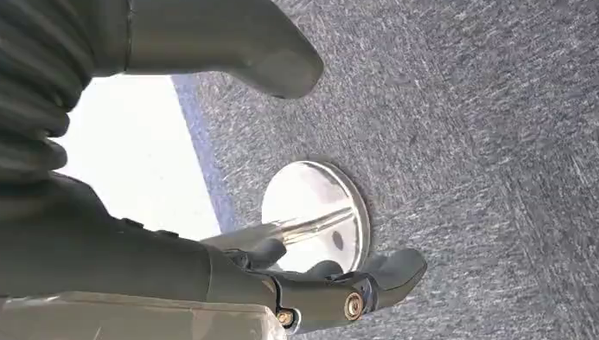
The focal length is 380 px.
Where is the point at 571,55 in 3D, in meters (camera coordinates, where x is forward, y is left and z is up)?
(0.534, -0.412, 0.173)

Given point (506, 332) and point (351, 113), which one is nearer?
point (506, 332)

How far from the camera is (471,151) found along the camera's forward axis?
65.3 cm

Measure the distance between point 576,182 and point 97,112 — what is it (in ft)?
3.690

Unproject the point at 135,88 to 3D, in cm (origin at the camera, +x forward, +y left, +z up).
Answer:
(114.9, 48.8, 24.3)

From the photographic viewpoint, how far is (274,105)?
963mm

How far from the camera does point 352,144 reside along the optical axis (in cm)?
82.3

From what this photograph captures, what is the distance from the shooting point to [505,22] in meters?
0.588

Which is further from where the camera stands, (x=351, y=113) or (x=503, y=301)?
(x=351, y=113)

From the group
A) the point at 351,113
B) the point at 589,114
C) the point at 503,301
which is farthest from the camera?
the point at 351,113

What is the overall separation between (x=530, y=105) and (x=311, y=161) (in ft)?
1.513

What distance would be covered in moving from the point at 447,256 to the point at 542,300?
0.566 ft

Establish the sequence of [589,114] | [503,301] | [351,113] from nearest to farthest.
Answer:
[589,114] → [503,301] → [351,113]

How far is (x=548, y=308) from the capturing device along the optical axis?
602 millimetres

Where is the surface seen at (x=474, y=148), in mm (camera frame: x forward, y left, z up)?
(649, -313, 39)

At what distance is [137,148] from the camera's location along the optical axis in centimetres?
111.5

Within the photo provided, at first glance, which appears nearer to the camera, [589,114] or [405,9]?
[589,114]

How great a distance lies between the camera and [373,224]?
815 millimetres

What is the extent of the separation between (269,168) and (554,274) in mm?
679

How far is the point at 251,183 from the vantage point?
106.5cm

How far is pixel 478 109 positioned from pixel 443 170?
0.127 meters

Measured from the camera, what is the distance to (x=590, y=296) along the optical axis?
558 millimetres

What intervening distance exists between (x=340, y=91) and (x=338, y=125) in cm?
7.7
